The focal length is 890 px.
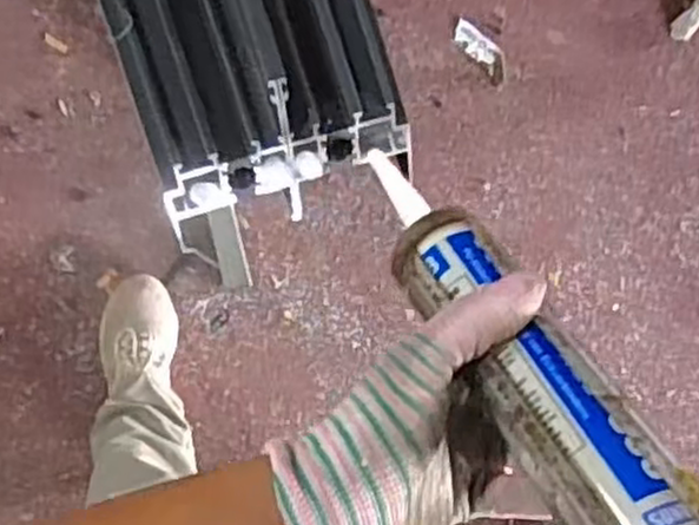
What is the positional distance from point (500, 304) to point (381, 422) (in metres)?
0.068

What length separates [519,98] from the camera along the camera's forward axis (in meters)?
1.459

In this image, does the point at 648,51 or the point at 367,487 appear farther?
the point at 648,51

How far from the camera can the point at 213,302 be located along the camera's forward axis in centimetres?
135.6

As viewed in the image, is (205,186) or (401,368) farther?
(205,186)

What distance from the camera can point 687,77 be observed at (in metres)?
1.510

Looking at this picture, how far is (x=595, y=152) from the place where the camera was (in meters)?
1.475

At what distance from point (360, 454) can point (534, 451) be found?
0.066 metres

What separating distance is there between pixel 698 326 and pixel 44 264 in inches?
41.58

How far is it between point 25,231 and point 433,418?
1.118 metres

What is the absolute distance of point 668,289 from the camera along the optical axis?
1.482 m

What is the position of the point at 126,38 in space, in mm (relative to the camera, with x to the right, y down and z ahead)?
(-112, -111, 471)

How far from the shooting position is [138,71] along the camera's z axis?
1.547ft

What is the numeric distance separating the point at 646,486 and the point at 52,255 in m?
1.168

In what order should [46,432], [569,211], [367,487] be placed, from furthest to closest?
[569,211], [46,432], [367,487]

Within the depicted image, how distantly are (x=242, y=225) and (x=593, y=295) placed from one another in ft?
1.919

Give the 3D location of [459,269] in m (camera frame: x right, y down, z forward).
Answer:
(0.049, 0.004, 0.396)

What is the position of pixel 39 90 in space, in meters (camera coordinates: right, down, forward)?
(-0.448, -0.244, 1.343)

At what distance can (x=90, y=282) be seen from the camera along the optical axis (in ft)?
4.394

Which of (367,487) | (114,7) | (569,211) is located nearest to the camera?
(367,487)

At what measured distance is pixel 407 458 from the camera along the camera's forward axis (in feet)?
1.100

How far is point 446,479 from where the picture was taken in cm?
37.1
